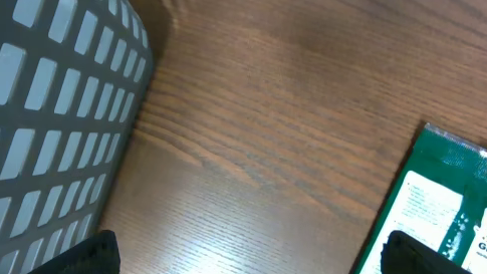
(1) How far left/right, up/down and in/out from the fingertips is the grey slotted basket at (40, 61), in centimeters?
Solution: left by 10.0 centimetres, up by 3.4 centimetres and forward by 8.4 centimetres
